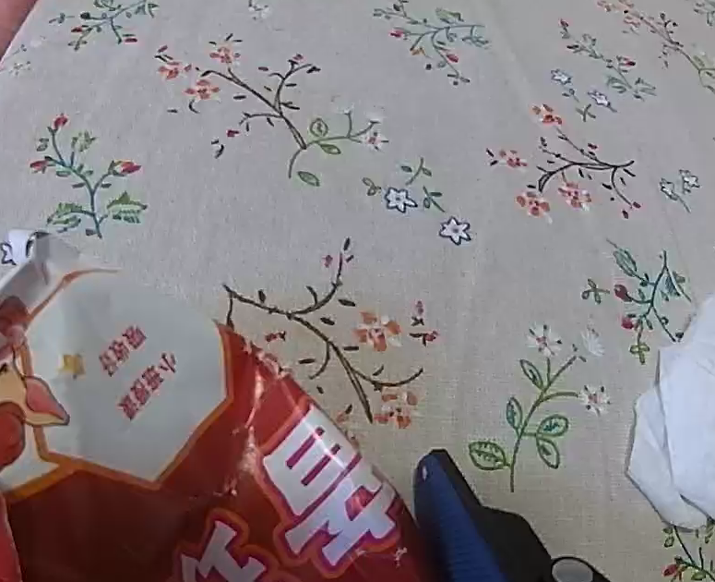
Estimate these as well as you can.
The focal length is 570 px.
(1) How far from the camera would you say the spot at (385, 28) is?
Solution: Approximately 8.0 inches.
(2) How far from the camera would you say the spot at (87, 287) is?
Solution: Approximately 3.3 inches.
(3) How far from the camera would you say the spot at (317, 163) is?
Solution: Approximately 6.4 inches.
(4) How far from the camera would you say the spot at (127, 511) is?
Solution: Approximately 3.0 inches.
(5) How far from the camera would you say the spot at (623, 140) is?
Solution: Approximately 7.6 inches.
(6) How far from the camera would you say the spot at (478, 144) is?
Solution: Approximately 7.0 inches.
